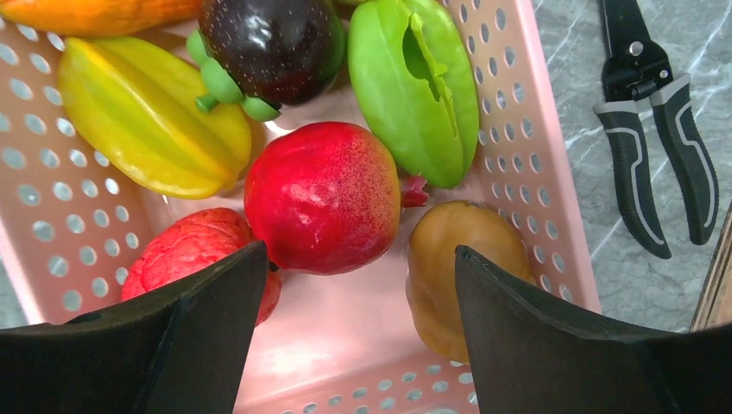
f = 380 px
[INFO] Euclidean distance to the wooden board @ (712, 315) from fingertips: 10 in
[INFO] the pink basket @ (342, 360) left-right relation to gripper: left
